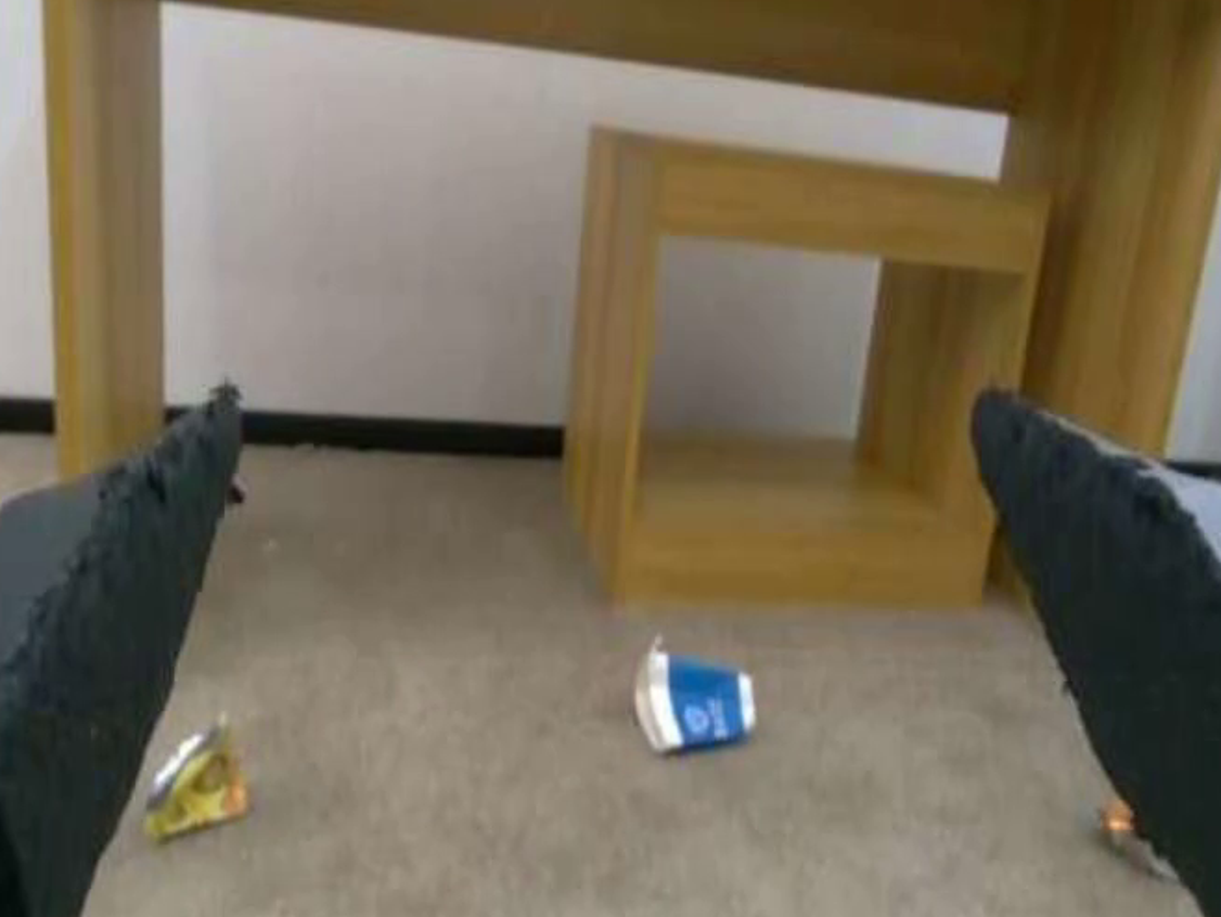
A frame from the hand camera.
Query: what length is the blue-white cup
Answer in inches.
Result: close to 5.3 inches
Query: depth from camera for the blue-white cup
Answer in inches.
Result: The depth is 37.9 inches.
